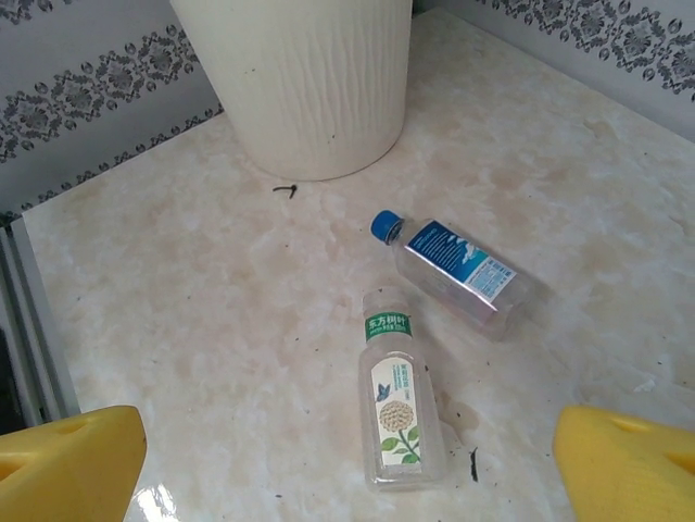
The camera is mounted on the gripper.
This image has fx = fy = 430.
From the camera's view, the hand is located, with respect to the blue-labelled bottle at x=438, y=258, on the left.
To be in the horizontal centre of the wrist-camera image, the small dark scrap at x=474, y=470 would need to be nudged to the left.
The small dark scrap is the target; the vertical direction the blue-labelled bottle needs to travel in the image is down.
